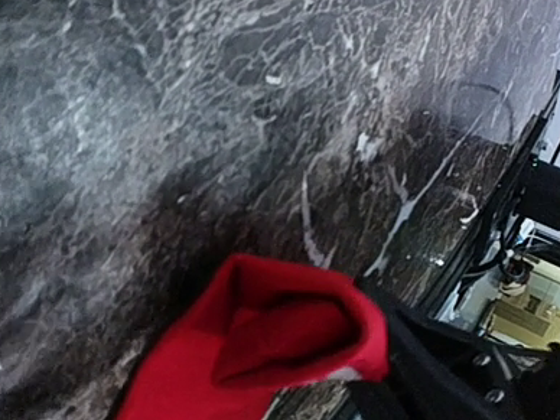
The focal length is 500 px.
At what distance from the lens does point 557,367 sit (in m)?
0.168

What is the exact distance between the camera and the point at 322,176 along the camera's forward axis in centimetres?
14.9

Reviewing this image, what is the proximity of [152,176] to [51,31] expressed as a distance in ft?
0.120

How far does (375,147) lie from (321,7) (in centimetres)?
6.9

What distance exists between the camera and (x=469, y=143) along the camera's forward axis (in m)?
0.279

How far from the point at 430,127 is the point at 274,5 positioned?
5.12 inches

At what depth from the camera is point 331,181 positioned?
0.155 m

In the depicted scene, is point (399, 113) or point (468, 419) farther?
point (399, 113)

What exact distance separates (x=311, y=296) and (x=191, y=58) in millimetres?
58

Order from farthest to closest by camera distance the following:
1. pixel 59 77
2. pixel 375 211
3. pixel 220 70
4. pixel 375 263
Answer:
pixel 375 263
pixel 375 211
pixel 220 70
pixel 59 77

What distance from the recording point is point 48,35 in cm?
6.5

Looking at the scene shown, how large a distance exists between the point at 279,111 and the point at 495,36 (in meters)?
0.189

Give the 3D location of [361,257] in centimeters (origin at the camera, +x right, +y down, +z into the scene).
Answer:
(3.4, 2.0, 20.4)

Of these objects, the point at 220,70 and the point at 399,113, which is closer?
the point at 220,70

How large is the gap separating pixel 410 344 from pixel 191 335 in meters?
0.067

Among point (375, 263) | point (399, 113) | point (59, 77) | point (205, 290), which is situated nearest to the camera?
point (59, 77)

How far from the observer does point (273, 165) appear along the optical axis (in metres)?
0.126

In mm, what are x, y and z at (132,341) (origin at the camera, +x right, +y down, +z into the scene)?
(-34, 30, 108)

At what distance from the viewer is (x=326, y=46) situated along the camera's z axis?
0.404ft

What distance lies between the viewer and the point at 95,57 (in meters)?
0.073

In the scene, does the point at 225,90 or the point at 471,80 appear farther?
the point at 471,80

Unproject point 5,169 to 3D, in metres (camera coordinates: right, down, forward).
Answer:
(-0.042, -0.006, 0.068)

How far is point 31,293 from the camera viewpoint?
8.1 centimetres
